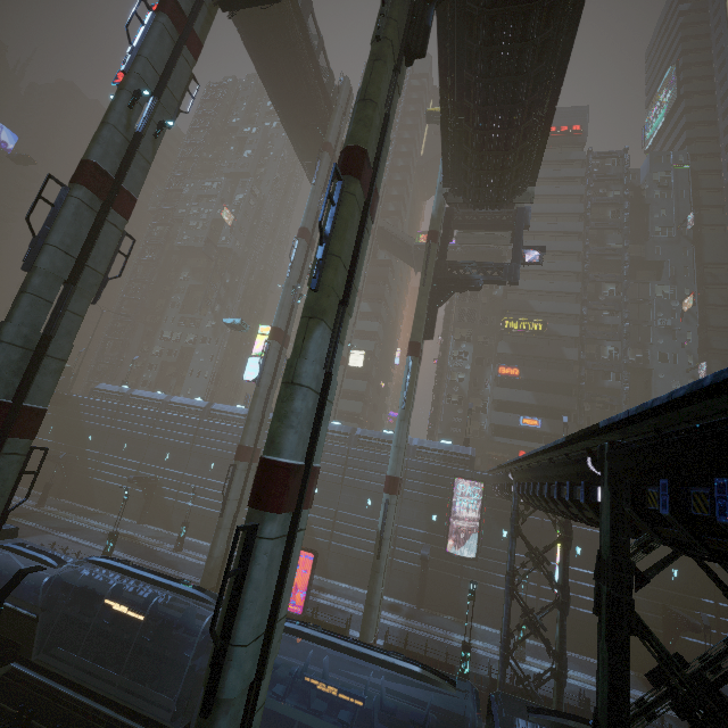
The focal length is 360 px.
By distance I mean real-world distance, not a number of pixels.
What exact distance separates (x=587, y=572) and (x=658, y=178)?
53.6 m

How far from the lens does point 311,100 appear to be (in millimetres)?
33406

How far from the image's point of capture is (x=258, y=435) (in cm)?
2652

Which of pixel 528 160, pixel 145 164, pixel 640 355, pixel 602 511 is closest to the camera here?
pixel 602 511

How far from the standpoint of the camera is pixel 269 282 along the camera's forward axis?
242ft

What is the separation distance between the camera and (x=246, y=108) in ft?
252

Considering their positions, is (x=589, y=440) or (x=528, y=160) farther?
(x=528, y=160)

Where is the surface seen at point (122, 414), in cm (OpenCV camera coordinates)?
(-2938, 615, 4425)

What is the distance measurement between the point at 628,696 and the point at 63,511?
48638 mm

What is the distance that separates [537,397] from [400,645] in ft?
99.2

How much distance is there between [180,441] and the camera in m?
41.3

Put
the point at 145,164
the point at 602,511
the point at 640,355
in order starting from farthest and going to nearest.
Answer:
the point at 640,355 > the point at 145,164 > the point at 602,511

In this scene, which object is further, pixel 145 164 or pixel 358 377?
pixel 358 377

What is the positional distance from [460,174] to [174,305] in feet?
196

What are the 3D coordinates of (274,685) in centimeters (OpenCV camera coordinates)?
(-294, 1057, 1198)

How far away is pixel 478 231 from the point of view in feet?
126

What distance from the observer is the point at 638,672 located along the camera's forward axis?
26656mm

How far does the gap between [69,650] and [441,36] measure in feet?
99.6

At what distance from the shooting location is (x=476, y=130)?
1880 cm

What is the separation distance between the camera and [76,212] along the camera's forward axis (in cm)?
1311

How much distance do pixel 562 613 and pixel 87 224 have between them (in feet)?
88.9

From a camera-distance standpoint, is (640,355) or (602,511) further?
(640,355)

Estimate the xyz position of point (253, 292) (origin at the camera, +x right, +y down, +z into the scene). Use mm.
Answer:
(-21576, -13831, 70812)
